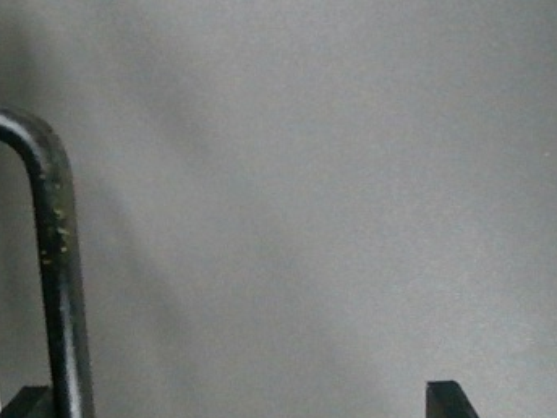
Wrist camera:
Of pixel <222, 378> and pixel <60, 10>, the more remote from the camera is pixel <222, 378>.
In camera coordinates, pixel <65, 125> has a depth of 0.273 metres.
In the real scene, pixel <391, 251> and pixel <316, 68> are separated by 0.091 metres, point to point.
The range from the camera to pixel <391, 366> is 0.305 metres.
